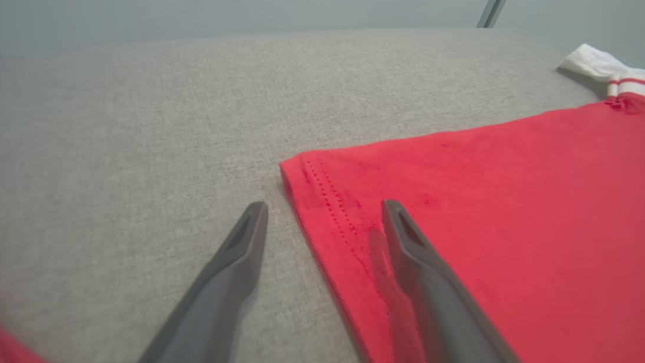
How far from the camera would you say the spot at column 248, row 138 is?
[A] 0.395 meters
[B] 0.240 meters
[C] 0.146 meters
C

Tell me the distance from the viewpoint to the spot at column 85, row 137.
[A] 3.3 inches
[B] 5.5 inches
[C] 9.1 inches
B

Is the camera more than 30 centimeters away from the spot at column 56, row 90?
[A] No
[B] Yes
A

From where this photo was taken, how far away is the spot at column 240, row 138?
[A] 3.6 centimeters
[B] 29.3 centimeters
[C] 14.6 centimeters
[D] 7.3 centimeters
C

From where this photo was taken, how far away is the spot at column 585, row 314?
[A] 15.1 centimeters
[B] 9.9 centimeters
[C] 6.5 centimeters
B

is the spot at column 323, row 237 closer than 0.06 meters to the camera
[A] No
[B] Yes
A

